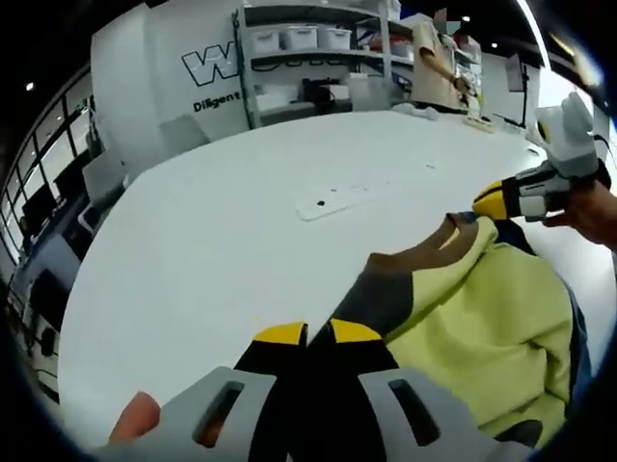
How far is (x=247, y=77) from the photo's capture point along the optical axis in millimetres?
1254

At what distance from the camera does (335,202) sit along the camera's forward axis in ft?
0.82

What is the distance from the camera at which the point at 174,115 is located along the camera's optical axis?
5.081ft

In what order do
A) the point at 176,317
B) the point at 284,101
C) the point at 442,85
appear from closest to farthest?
the point at 176,317, the point at 442,85, the point at 284,101

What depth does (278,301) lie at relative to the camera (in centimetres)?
15.4

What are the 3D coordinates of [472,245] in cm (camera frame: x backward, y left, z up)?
(-13.4, -13.5, -1.3)

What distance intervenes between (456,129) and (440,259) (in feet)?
2.61

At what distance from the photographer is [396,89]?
2.24m

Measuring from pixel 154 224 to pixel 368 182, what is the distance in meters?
0.34

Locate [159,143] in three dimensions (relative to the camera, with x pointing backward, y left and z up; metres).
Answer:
(-1.436, 1.488, 0.844)

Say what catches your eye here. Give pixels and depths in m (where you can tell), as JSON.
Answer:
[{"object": "white table", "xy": [212, 240], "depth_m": 0.218}, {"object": "brown collar", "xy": [424, 252], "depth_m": 0.149}, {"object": "person", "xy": [434, 47]}, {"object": "yellow-green garment", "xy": [482, 318]}]

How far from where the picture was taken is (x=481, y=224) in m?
0.15

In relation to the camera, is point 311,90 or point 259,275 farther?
point 311,90

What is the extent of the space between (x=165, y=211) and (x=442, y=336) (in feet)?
1.33

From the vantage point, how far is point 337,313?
0.12 meters

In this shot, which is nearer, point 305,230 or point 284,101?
point 305,230

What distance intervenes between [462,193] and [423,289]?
22.0 centimetres

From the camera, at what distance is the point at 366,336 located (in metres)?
0.09
